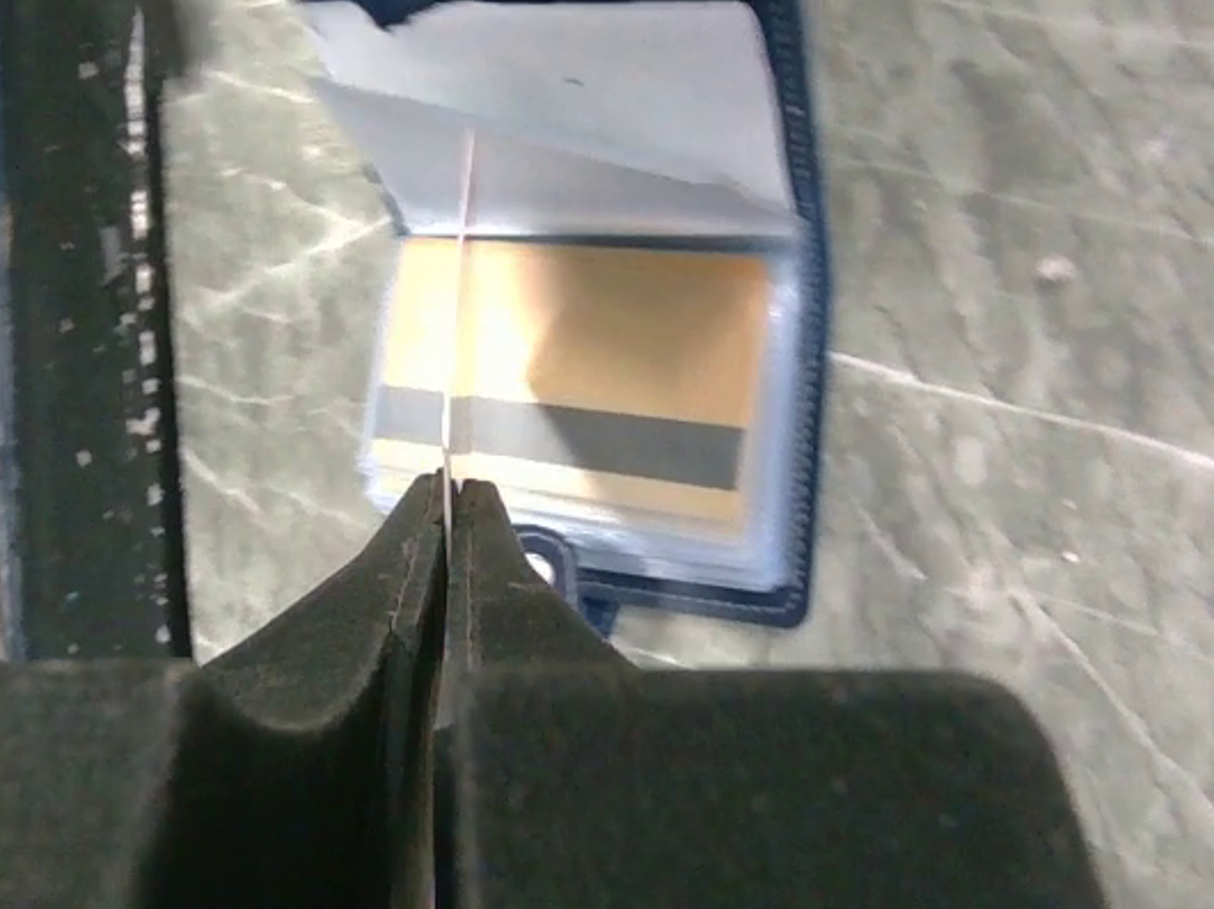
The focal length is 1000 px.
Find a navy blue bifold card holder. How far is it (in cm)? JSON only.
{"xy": [564, 83], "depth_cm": 19.1}
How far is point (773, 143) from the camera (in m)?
0.19
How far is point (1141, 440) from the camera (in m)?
0.19
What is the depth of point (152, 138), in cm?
29.3
